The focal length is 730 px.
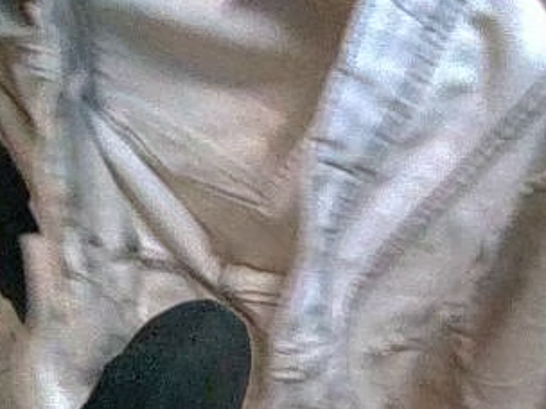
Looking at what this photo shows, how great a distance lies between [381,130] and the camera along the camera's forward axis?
25.0 centimetres

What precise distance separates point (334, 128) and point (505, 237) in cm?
11.2

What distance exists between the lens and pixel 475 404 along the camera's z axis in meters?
0.370

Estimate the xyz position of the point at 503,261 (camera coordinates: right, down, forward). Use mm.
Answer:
(104, 25, 318)

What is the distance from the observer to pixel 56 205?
306 mm

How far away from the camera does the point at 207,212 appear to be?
0.326 metres

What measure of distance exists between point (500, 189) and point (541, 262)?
48mm

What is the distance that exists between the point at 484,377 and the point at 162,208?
0.593 ft

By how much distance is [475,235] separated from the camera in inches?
11.76

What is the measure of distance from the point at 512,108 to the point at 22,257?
0.209 metres

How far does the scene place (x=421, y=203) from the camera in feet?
0.901

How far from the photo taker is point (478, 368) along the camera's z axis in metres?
0.358

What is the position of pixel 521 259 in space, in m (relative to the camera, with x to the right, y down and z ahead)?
(0.111, 0.024, 0.313)

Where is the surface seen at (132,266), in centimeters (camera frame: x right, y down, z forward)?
(-6.2, 2.9, 33.5)

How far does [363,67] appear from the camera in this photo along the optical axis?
235 millimetres

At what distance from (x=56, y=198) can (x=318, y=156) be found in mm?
120

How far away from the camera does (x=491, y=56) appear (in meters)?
0.252

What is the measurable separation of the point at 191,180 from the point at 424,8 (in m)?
0.129
